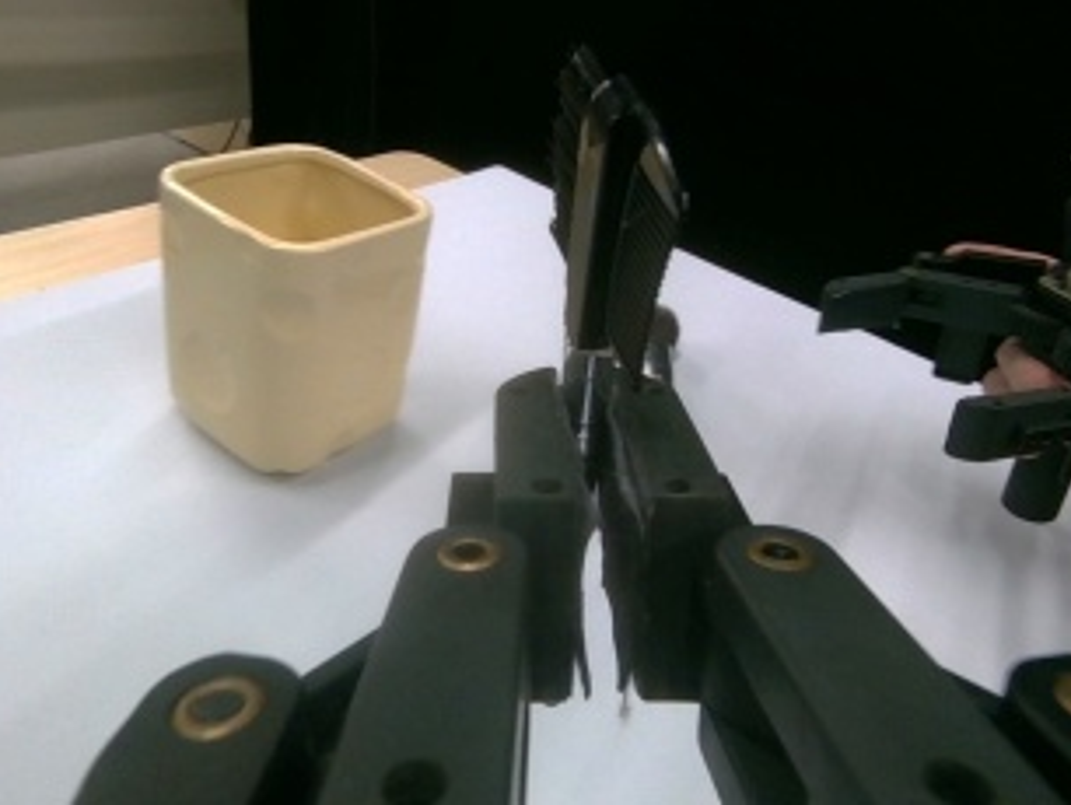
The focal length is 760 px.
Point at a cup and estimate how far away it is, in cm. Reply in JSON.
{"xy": [295, 306], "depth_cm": 26.0}
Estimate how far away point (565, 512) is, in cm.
7.7
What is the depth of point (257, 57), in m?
1.294
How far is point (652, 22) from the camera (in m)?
1.033
